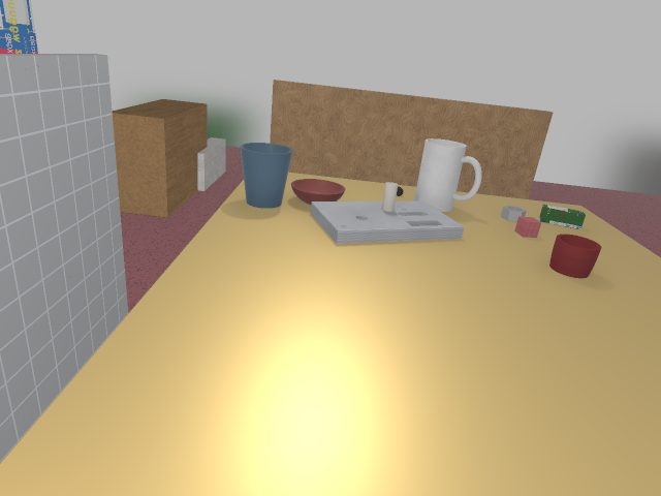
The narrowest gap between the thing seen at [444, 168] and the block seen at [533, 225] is 7.6 cm.
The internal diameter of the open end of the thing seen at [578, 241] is 4.3 cm.
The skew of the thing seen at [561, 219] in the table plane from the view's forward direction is 73 degrees.
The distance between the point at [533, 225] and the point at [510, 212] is 7.1 cm.
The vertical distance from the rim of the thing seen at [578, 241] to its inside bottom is 3.6 cm.
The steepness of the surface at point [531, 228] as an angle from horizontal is 89 degrees.
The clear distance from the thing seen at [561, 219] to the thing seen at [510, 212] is 2.8 cm.
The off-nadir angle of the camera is 67 degrees.
